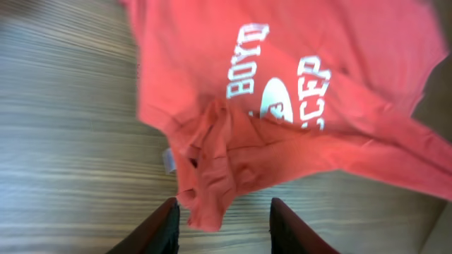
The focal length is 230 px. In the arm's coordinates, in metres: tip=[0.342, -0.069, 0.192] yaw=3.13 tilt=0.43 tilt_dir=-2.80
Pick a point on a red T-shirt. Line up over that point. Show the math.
Red T-shirt: pixel (211, 176)
Going straight down, the gripper lands at: (159, 109)
Error right in the picture: about 0.053 m
Error up in the picture: about -0.083 m
Picture right, in the arm's axes = (cos(yaw), sin(yaw)) = (cos(3.13), sin(3.13)) = (-1.000, 0.012)
Picture up, in the arm's axes = (-sin(yaw), cos(yaw)) = (-0.012, -1.000)
Move = error right * picture right + error up * picture up = 0.053 * (-1.000, 0.012) + (-0.083) * (-0.012, -1.000) = (-0.052, 0.084) m
Target = tip + move = (0.342, -0.069) + (-0.052, 0.084) = (0.290, 0.015) m
Distance to move = sqrt((-0.052)^2 + 0.084^2) = 0.099 m
Lined up before moving (within 0.02 m)? 0.099 >= 0.02, so no
